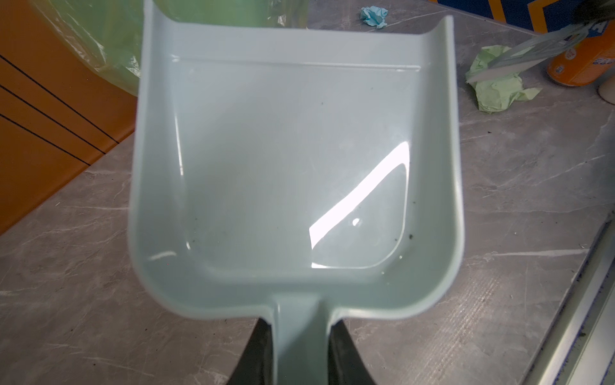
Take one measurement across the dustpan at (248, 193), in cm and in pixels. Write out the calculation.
Physical size ~ 12.6 cm
Endpoints: (131, 187), (462, 205)
Size in pixels = sqrt((462 - 131)**2 + (205 - 187)**2) = 331 px
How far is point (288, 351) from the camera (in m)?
0.075
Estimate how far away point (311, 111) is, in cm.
9.8
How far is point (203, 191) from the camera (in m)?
0.098
